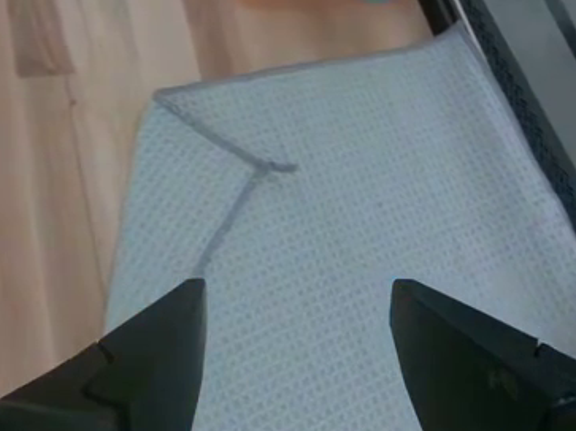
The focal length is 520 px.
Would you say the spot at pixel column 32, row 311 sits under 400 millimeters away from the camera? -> yes
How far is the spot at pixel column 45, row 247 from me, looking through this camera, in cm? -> 31.5 centimeters
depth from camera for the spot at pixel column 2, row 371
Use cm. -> 28.5 centimeters
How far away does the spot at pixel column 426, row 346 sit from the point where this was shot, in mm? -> 91 millimeters
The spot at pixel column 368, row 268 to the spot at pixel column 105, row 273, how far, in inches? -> 7.2 inches
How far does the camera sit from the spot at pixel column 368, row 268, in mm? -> 378 millimeters
